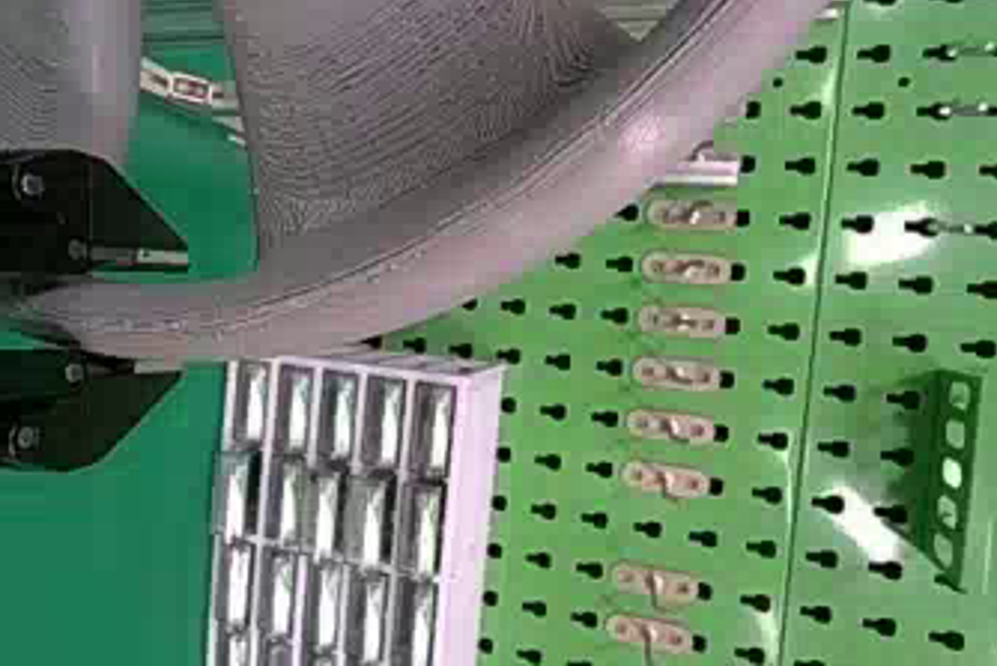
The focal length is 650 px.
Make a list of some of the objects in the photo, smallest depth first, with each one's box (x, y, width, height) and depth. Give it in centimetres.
- metal pegboard clip: [660, 140, 80, 48]; 57.6 cm
- metal pegboard clip: [624, 460, 86, 39]; 60.2 cm
- metal pegboard clip: [612, 564, 89, 45]; 60.5 cm
- metal pegboard clip: [606, 615, 87, 39]; 60.6 cm
- metal pegboard clip: [648, 200, 89, 30]; 60.9 cm
- metal pegboard clip: [642, 254, 92, 30]; 61.1 cm
- metal pegboard clip: [639, 305, 86, 32]; 61.1 cm
- metal pegboard clip: [633, 358, 89, 33]; 61.2 cm
- metal pegboard clip: [627, 409, 89, 36]; 61.3 cm
- green pegboard: [388, 21, 457, 645]; 63.4 cm

